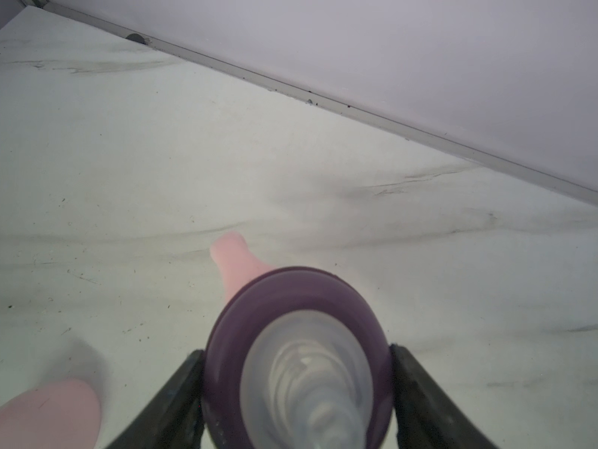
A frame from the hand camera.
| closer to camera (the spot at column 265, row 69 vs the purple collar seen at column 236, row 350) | the purple collar seen at column 236, row 350 |
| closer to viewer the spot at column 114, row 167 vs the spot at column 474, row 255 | the spot at column 474, row 255 |
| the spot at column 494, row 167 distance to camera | 26 cm |
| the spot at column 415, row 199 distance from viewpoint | 26 cm |
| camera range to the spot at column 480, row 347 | 21 cm |
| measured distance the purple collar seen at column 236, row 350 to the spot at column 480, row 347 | 22 cm |
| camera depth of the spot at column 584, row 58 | 19 cm |
